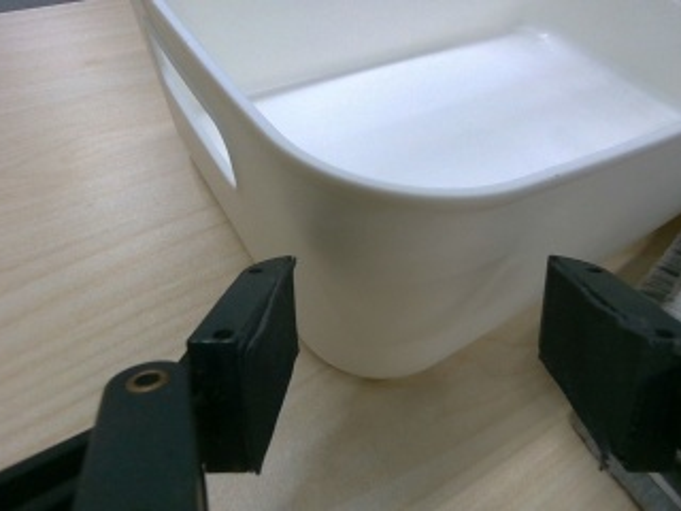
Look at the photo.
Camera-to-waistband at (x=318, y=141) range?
No waistband in this image.

Locate the bin with one point.
(x=401, y=233)

